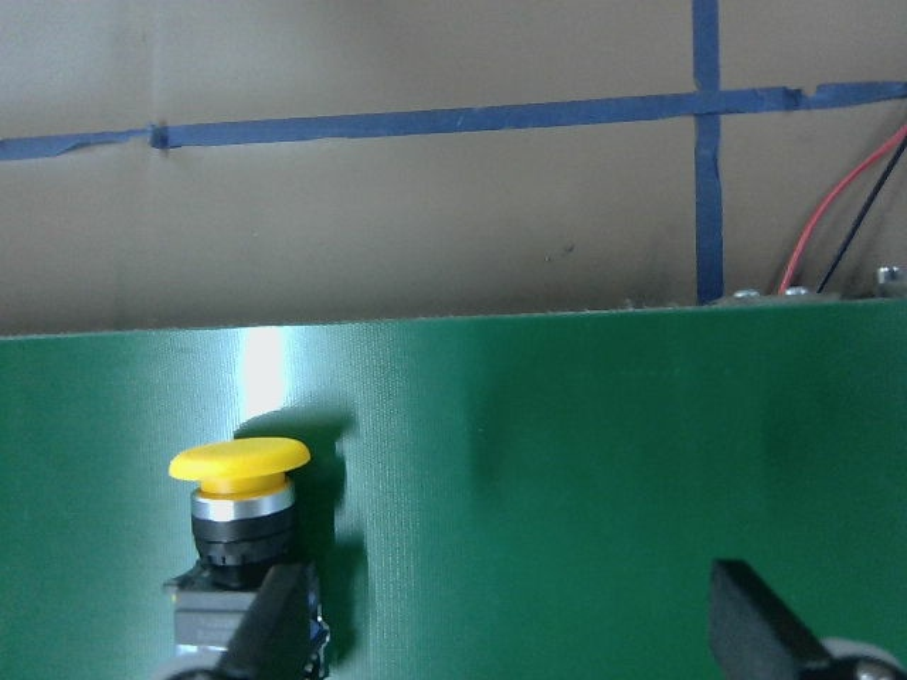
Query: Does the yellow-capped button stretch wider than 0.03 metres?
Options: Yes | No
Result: No
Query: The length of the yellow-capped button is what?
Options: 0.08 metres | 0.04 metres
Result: 0.04 metres
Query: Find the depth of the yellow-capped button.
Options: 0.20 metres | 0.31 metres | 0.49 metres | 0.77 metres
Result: 0.20 metres
